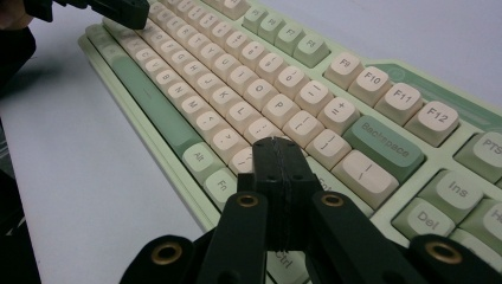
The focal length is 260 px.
Jaw opening for the green Backspace key? Not visible? Then just say None.
1.7 centimetres.
